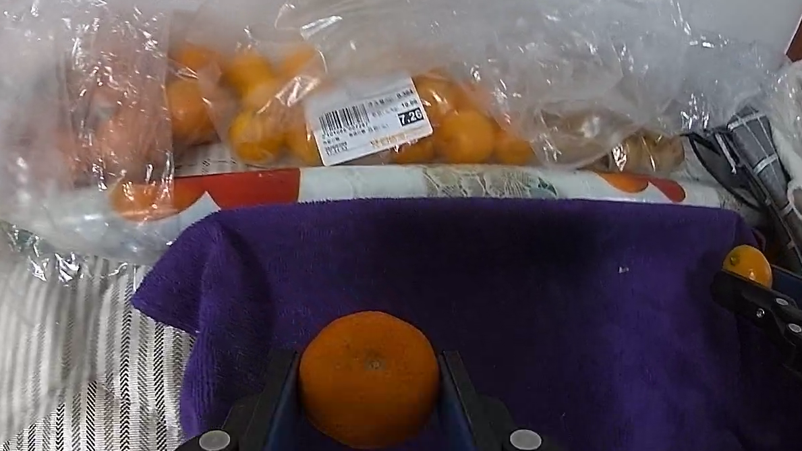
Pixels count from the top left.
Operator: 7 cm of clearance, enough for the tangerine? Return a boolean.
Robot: true
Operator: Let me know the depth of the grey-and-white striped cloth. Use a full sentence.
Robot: By my estimate, the grey-and-white striped cloth is 12.9 cm from the camera.
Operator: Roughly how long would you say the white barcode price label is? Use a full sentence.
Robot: The overall length of the white barcode price label works out to 5.8 cm.
